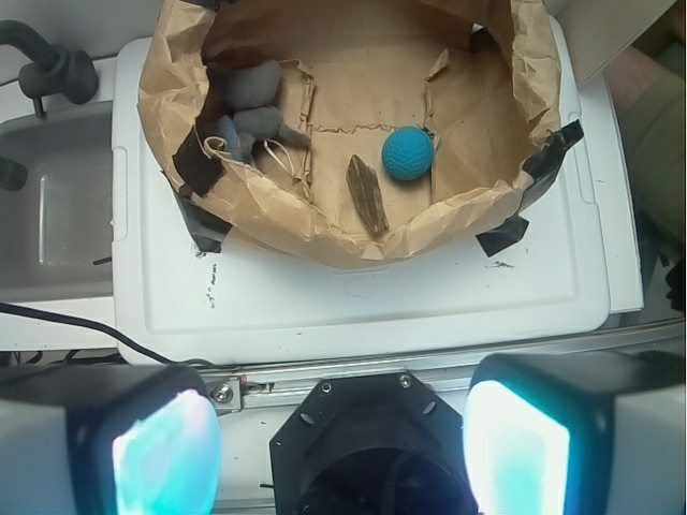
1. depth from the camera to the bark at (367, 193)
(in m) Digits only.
0.28
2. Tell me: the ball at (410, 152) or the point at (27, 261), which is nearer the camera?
ball at (410, 152)
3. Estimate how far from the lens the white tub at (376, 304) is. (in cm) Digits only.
29
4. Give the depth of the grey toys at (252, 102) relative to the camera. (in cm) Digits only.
27
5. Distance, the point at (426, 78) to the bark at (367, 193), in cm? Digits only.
11
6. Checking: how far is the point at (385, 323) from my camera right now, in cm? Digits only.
29
